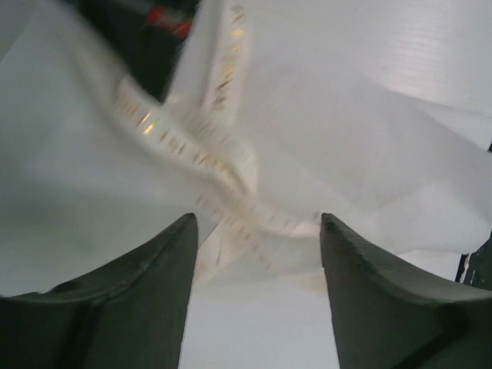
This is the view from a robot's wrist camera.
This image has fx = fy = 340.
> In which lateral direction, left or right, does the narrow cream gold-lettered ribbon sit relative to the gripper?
left
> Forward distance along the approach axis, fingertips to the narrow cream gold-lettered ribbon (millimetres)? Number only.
101
